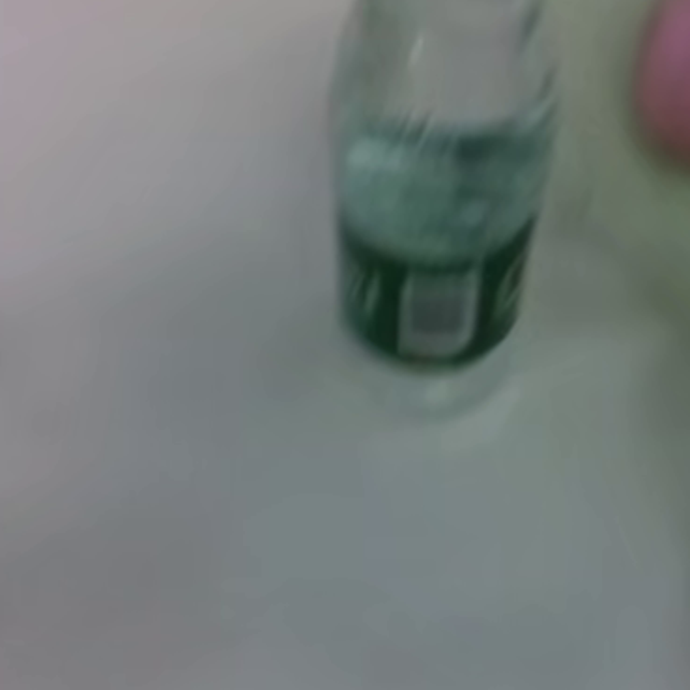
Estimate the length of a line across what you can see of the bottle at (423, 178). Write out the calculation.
True span ≈ 5.7 cm
Endpoints: (333, 178), (546, 178)
Apparent span = 546 − 333 = 213 px
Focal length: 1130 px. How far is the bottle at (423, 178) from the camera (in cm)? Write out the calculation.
Depth = focal length × true span ÷ apparent span = 1130 × 5.7 ÷ 213 = 30.2 cm
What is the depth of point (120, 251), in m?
0.404
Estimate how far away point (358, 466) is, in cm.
37.1
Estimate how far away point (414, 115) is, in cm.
27.3
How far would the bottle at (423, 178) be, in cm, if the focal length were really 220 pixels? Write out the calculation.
Depth = focal length × true span ÷ apparent span = 220 × 5.7 ÷ 213 = 5.9 cm
